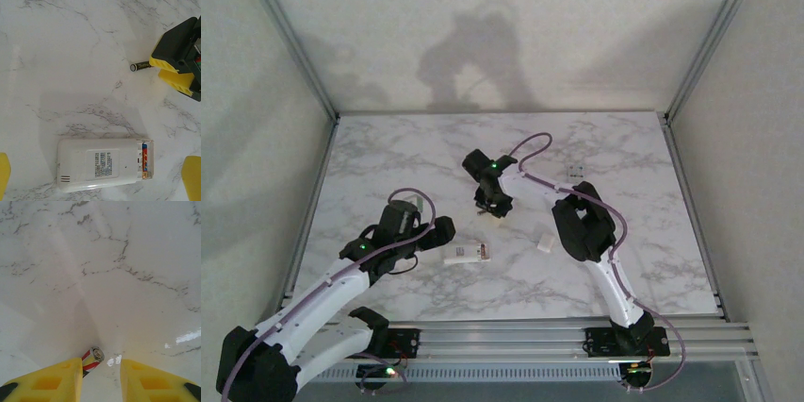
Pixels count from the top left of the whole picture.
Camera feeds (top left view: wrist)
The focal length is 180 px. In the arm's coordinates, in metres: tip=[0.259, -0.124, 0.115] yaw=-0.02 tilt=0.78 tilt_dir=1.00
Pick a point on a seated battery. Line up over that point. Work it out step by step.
Seated battery: pixel (145, 160)
Spot straight below the gripper: (51, 146)
Offset right in the image ≈ 0.117 m
Offset up in the image ≈ -0.019 m
Image right, in the arm's axes = (cos(yaw), sin(yaw)) = (cos(-0.02), sin(-0.02)) = (1.000, -0.020)
Image up, in the arm's axes = (-sin(yaw), cos(yaw)) = (0.020, 1.000)
Move = offset right × image right + offset up × image up = 0.117 × (1.000, -0.020) + (-0.019) × (0.020, 1.000) = (0.117, -0.021) m
New position = tip + move = (0.259, -0.124) + (0.117, -0.021) = (0.376, -0.145) m
Distance to move = √(0.117² + (-0.021)²) = 0.119 m
Lined up before the move (within 0.02 m)? 0.119 ≥ 0.02, so no
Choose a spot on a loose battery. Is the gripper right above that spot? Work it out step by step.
Loose battery: pixel (139, 66)
Spot straight below the gripper: (51, 146)
Offset right in the image ≈ 0.116 m
Offset up in the image ≈ 0.105 m
Image right, in the arm's axes = (cos(yaw), sin(yaw)) = (cos(-0.02), sin(-0.02)) = (1.000, -0.020)
Image up, in the arm's axes = (-sin(yaw), cos(yaw)) = (0.020, 1.000)
Move = offset right × image right + offset up × image up = 0.116 × (1.000, -0.020) + 0.105 × (0.020, 1.000) = (0.118, 0.103) m
New position = tip + move = (0.259, -0.124) + (0.118, 0.103) = (0.377, -0.021) m
Distance to move = √(0.118² + 0.103²) = 0.157 m
Lined up (within 0.02 m)? 0.157 ≥ 0.02, so no
